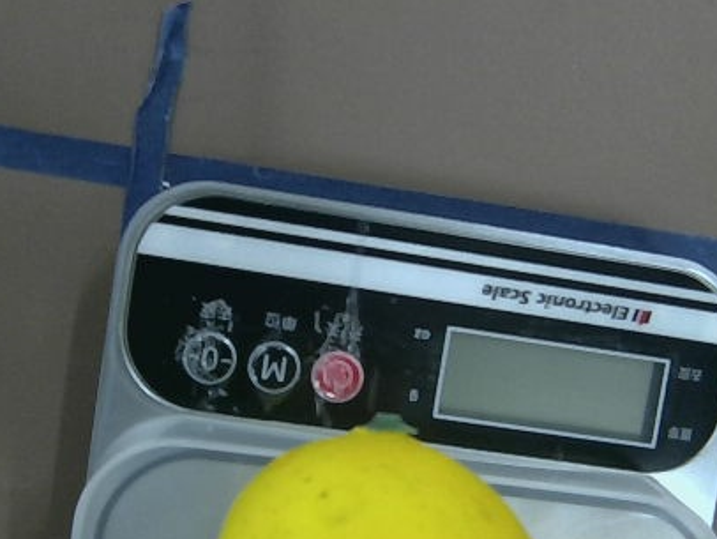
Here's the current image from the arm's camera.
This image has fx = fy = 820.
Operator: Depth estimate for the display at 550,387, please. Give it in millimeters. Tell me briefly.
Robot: Roughly 197 mm.
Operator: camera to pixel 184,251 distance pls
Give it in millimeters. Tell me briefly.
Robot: Looks like 191 mm.
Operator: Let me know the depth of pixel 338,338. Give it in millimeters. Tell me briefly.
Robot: Roughly 193 mm.
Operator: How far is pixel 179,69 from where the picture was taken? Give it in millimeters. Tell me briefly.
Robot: 207 mm from the camera.
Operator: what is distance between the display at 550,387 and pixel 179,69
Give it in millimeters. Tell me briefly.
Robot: Just about 120 mm.
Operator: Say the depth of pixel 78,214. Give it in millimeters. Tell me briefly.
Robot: Estimated at 205 mm.
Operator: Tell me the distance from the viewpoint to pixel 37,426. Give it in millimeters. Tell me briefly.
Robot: 205 mm, roughly.
